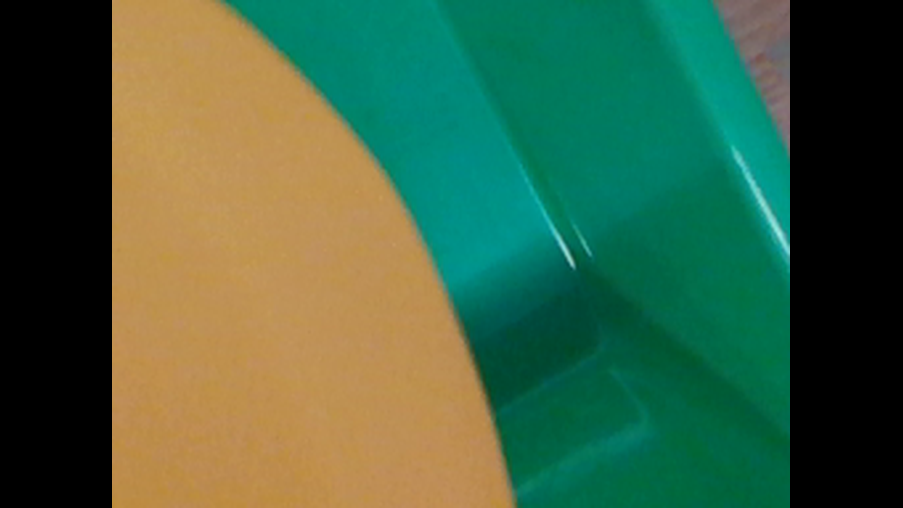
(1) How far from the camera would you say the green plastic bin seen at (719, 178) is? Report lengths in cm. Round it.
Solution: ~32 centimeters.
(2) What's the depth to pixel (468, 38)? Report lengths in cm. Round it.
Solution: ~42 centimeters.
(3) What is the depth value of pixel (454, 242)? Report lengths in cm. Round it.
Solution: ~44 centimeters.
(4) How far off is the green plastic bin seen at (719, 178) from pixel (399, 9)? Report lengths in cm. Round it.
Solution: ~13 centimeters.
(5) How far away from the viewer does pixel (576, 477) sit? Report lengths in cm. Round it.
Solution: ~43 centimeters.
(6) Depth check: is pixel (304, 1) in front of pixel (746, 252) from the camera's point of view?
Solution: No.
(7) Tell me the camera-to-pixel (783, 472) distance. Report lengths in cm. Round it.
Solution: ~38 centimeters.
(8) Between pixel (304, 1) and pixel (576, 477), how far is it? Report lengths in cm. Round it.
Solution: ~14 centimeters.
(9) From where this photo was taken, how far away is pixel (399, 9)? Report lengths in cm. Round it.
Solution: ~42 centimeters.
